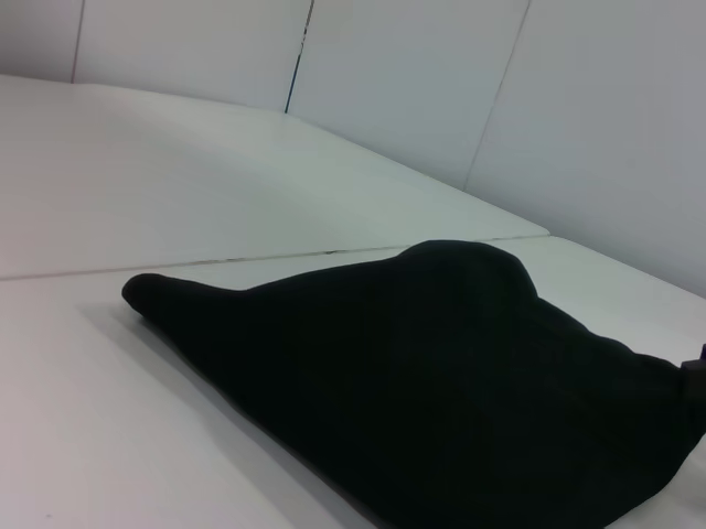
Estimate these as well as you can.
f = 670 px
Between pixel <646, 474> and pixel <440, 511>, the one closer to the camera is pixel <440, 511>.
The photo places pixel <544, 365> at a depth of 44.8 centimetres.
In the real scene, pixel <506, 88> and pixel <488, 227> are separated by 24.9 centimetres, point to point.
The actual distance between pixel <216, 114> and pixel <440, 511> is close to 84.0 centimetres.
